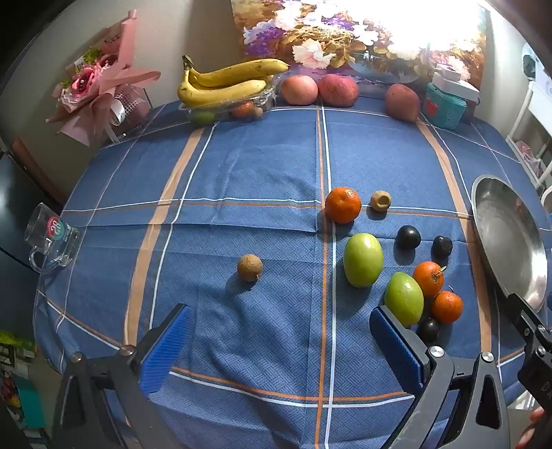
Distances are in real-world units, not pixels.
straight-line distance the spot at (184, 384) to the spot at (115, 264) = 0.189m.
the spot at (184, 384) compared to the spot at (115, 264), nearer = The spot at (184, 384).
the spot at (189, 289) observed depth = 0.210m.
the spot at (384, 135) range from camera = 0.286m.
